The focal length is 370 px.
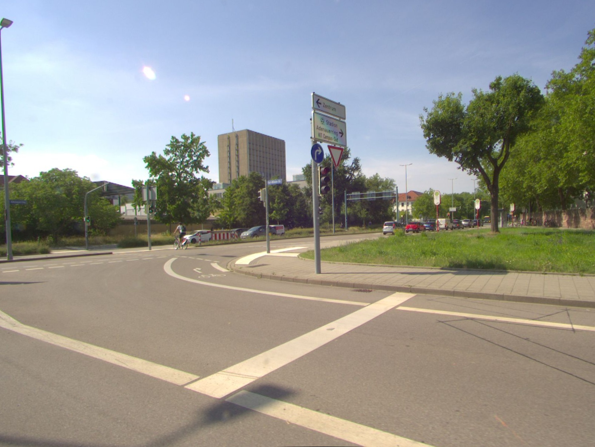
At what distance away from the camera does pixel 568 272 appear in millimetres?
9107

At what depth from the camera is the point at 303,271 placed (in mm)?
11840

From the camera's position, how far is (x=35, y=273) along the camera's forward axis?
43.5ft

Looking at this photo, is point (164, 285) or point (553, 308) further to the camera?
point (164, 285)

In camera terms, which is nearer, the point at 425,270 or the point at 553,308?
the point at 553,308

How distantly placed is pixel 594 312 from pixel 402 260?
6.70 m

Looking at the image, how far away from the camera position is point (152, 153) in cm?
5127

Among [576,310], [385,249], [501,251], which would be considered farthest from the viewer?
[385,249]

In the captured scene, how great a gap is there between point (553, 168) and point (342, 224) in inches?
1788

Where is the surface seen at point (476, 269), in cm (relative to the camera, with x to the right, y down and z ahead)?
(526, 129, 1040)

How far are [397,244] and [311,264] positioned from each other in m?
6.97

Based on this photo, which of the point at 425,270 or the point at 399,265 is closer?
the point at 425,270

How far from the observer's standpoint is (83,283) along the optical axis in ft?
36.3

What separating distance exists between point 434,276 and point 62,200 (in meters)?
39.4

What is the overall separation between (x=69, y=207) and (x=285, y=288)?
46898 mm

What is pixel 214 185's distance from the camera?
55463mm

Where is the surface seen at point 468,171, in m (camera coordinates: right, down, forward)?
(11.30, -3.31, 23.51)

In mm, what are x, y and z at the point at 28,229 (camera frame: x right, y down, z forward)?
(-33139, 771, 47264)

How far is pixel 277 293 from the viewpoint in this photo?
888cm

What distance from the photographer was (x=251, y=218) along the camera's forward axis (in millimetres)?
68036

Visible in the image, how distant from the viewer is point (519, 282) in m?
8.45

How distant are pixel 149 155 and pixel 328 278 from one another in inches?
1921

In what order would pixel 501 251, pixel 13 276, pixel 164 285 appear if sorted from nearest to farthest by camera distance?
pixel 164 285, pixel 13 276, pixel 501 251
